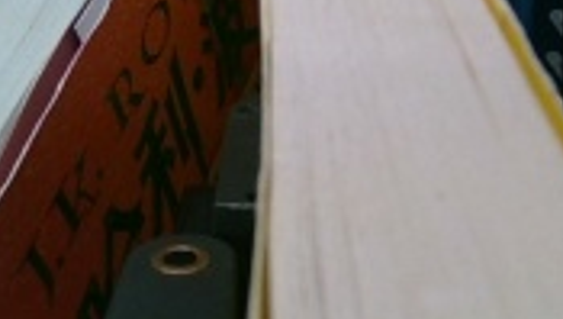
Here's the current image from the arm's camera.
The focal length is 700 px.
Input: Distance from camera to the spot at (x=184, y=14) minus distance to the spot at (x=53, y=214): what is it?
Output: 2.7 centimetres
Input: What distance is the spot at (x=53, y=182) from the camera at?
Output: 8.5 centimetres
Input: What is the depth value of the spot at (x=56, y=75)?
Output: 8.7 centimetres
